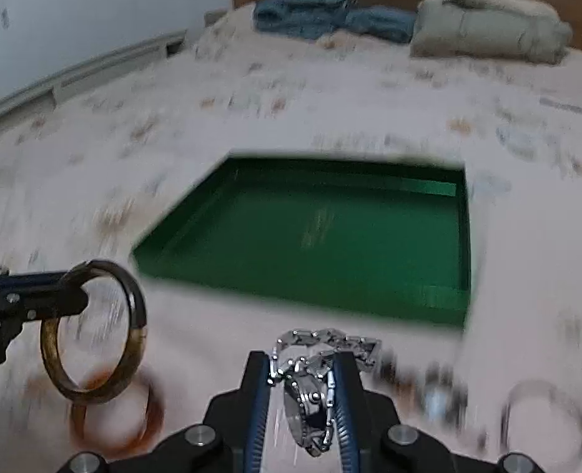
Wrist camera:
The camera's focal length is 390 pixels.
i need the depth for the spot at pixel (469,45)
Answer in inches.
40.0in
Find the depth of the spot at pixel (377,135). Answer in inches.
23.0in
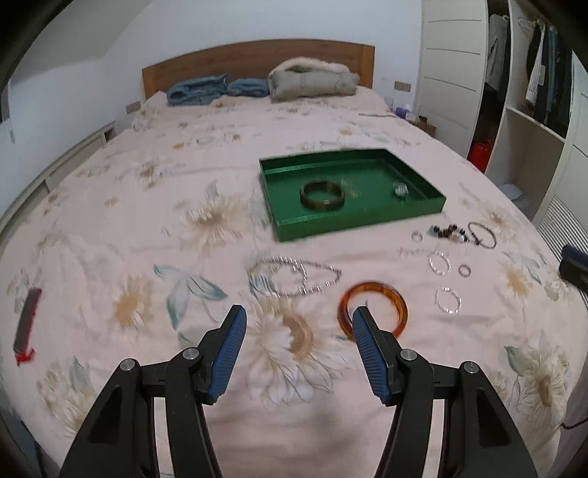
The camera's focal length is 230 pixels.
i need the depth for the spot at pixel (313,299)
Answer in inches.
9.4in
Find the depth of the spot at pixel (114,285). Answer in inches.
9.2in
